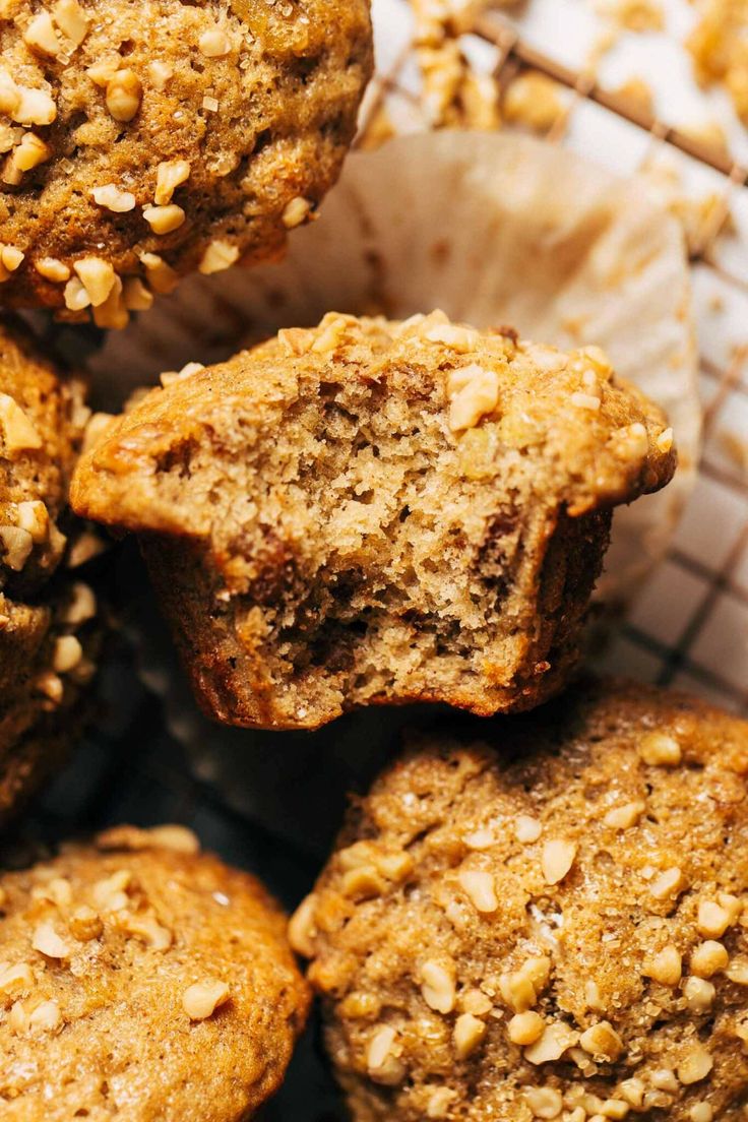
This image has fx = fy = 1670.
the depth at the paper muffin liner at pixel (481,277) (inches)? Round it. 9 in
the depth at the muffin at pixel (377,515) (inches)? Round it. 7 in
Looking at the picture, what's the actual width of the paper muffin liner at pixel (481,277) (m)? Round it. 0.10 m
